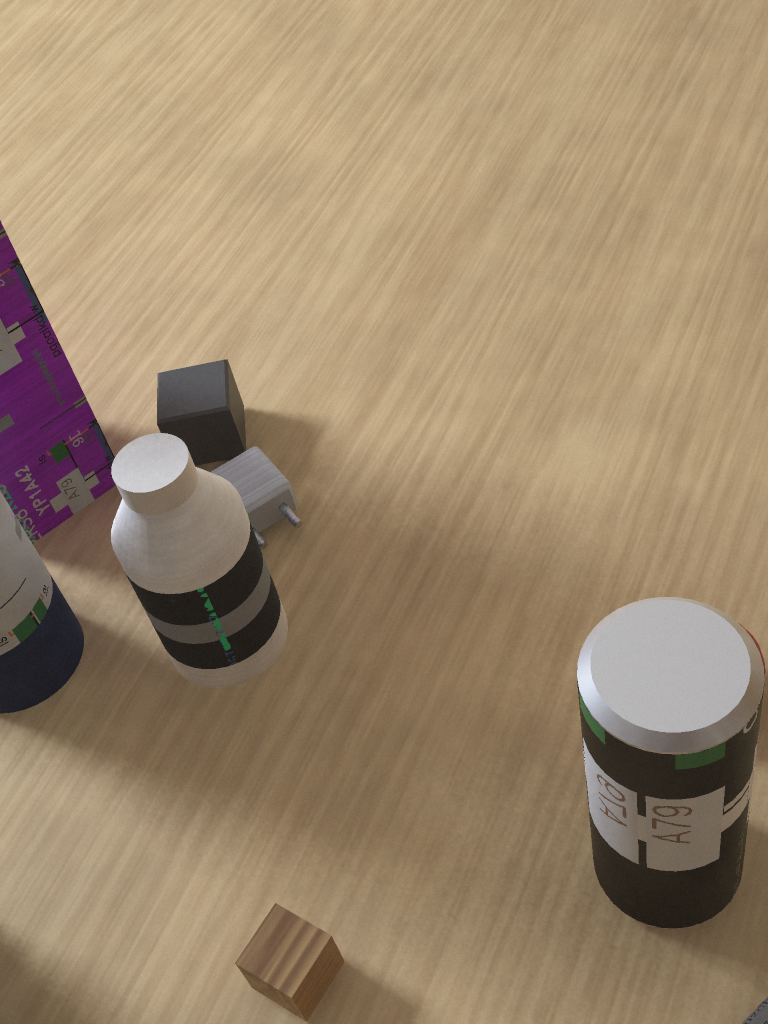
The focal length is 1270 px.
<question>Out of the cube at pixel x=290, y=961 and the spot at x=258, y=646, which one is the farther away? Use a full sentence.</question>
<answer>Seen from the camera, of the cube at pixel x=290, y=961 and the spot at x=258, y=646 the further one is the spot at x=258, y=646.</answer>
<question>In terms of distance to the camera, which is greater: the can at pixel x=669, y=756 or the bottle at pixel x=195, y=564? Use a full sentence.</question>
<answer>In terms of distance to the camera, between the can at pixel x=669, y=756 and the bottle at pixel x=195, y=564 the larger belongs to the bottle.</answer>
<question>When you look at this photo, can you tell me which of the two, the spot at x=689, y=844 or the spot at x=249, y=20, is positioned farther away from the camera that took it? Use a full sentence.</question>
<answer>Of the spot at x=689, y=844 and the spot at x=249, y=20, the more remote from the camera is the spot at x=249, y=20.</answer>
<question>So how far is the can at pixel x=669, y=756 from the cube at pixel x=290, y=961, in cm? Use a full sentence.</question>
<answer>The straight-line distance between the can at pixel x=669, y=756 and the cube at pixel x=290, y=961 is 16.7 centimetres.</answer>
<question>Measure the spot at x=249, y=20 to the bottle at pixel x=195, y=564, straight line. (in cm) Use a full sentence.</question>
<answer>Going straight from the spot at x=249, y=20 to the bottle at pixel x=195, y=564 covers 56.9 centimetres.</answer>
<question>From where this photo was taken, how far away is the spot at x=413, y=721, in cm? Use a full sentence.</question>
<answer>The spot at x=413, y=721 lies at roughly 52.3 centimetres from the camera.</answer>
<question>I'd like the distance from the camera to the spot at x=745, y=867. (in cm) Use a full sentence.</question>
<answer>From where the picture was taken, the spot at x=745, y=867 is about 46.1 centimetres away.</answer>
